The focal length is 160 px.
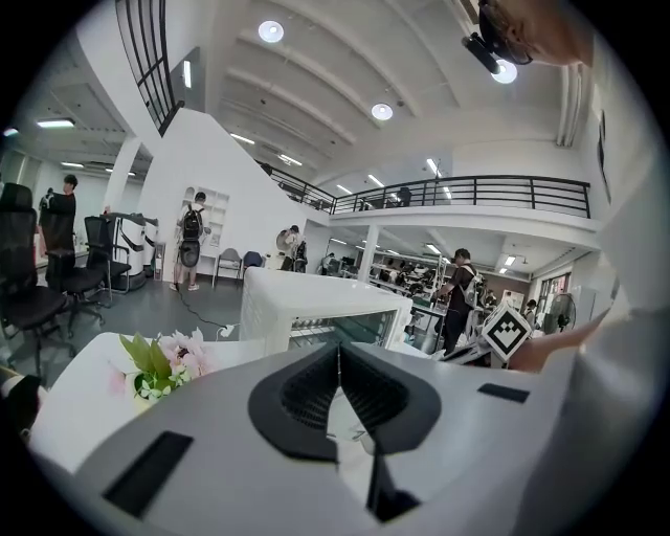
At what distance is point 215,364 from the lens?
327mm

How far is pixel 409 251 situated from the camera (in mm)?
6646

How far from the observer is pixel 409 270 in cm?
373.2

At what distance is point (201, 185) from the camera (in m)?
2.389

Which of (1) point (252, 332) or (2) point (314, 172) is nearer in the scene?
(1) point (252, 332)

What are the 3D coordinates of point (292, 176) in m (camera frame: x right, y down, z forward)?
(-1.502, -3.200, 5.031)

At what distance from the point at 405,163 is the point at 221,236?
5.988 m

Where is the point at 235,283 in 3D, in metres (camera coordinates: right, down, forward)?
(-2.233, 0.364, 3.173)

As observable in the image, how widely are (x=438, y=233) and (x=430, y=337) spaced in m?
2.600

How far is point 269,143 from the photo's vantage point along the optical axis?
18.725 ft

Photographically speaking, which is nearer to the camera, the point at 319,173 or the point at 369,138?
the point at 369,138

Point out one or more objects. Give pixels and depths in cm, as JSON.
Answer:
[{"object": "oven", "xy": [313, 313], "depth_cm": 22.0}]

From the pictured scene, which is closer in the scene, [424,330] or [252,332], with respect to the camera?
[252,332]

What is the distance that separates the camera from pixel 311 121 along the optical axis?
454.5cm

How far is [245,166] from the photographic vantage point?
292.0cm

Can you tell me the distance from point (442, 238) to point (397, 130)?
3.750 m

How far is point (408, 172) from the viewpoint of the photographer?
5.100m

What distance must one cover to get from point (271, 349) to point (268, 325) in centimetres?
3.4
